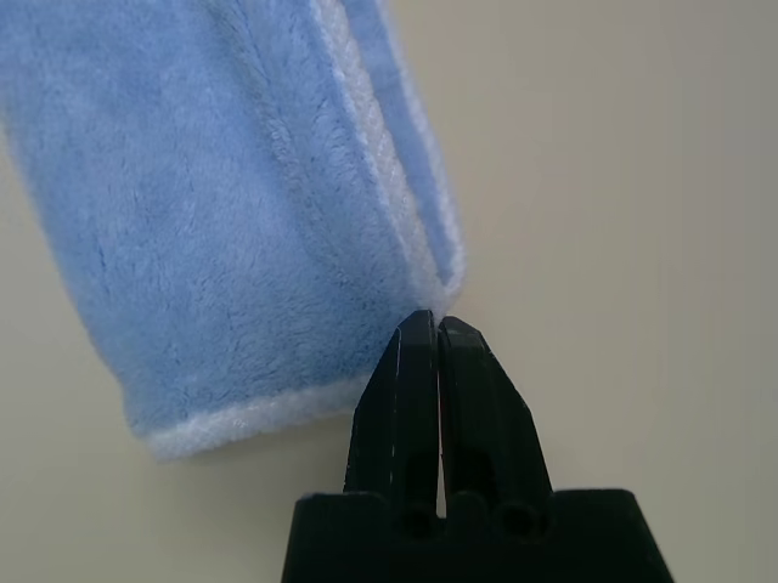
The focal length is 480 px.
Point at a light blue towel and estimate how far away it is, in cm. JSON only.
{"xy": [227, 158], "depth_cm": 13.7}
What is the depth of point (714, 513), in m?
0.239
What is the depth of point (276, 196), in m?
0.140
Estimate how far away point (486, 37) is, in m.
0.197
